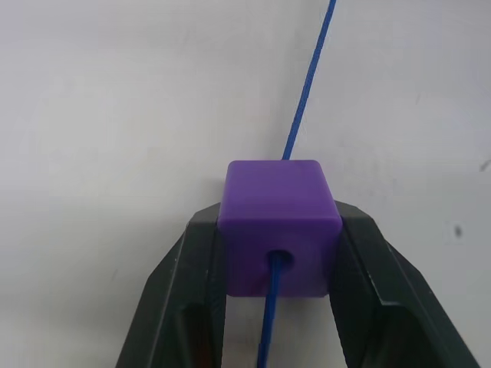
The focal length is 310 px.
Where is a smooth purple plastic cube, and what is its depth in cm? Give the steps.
Pixel: (279, 226)
Edges: (219, 228), (341, 228)
Size in pixels = 341 - 219 = 122 px
True size ≈ 2.9 cm
Depth = focal length × true size / size in pixels = 310 × 2.9 / 122 = 7.4 cm
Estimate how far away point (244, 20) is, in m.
0.144
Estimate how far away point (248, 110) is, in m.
0.126
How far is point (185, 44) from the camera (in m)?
0.142
